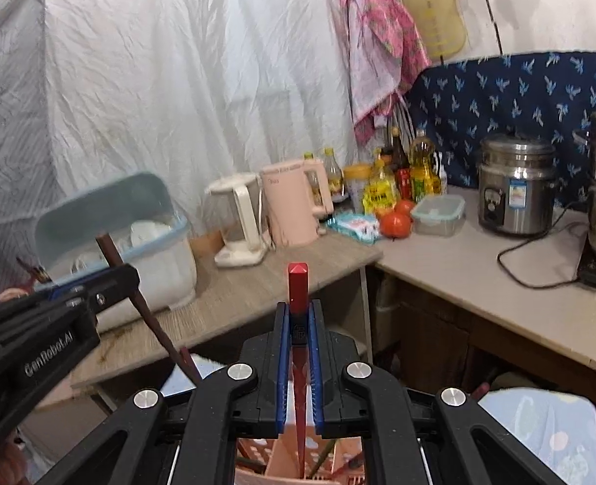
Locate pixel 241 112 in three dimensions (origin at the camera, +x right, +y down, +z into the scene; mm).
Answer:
(-182, -415, 904)

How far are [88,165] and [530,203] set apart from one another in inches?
47.77

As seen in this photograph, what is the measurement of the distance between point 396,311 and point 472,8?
1.190m

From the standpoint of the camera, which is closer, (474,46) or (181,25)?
(181,25)

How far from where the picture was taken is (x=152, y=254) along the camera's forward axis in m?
0.589

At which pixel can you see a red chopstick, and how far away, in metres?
[298,295], 0.113 metres

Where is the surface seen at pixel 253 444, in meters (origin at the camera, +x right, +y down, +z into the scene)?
(-0.053, 0.238, 0.299)

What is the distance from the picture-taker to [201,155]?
0.864m

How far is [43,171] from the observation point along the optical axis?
61.8cm

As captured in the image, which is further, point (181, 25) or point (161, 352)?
point (181, 25)

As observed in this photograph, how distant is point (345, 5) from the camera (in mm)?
943

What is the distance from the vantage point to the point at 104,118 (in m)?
0.675

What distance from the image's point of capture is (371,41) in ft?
3.238

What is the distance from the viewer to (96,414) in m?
0.545

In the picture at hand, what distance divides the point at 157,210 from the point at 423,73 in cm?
110.3

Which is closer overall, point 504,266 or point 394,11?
point 504,266

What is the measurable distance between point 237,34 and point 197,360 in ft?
3.151

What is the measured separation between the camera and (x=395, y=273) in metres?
0.711
